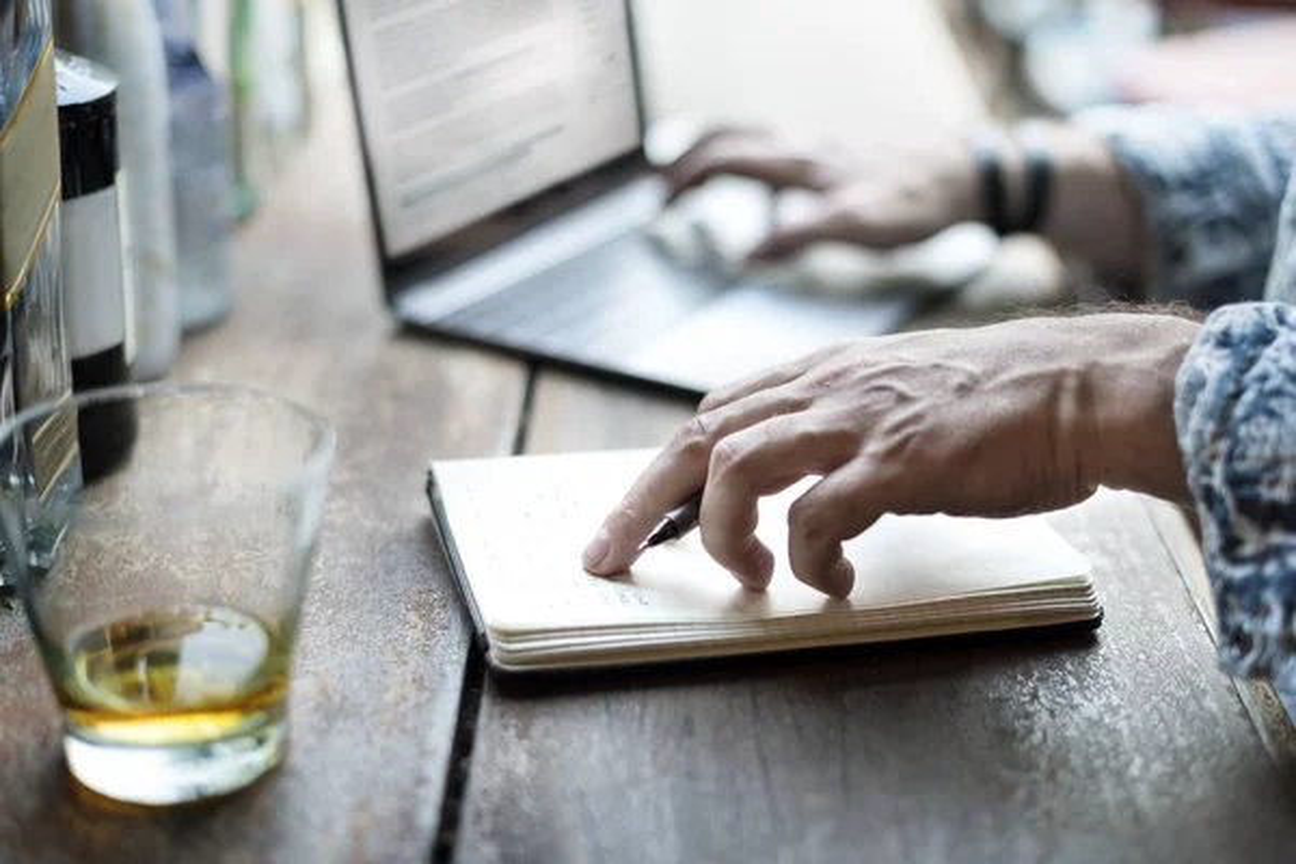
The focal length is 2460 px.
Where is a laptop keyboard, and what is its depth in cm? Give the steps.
Pixel: (590, 303)
Endpoints: (439, 325), (718, 281)
Span in pixels = √((718 - 439)² + (325 - 281)²) = 282 px
True span ≈ 13.5 cm
Depth = focal length × true span / span in pixels = 2460 × 13.5 / 282 = 117.8 cm
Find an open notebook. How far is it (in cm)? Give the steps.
Pixel: (700, 601)
Endpoints: (448, 556), (1096, 601)
Span in pixels = √((1096 - 448)² + (601 - 556)²) = 650 px
True span ≈ 22.8 cm
Depth = focal length × true span / span in pixels = 2460 × 22.8 / 650 = 86.3 cm
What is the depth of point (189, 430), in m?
0.854
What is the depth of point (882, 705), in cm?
82.3
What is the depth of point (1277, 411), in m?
0.802
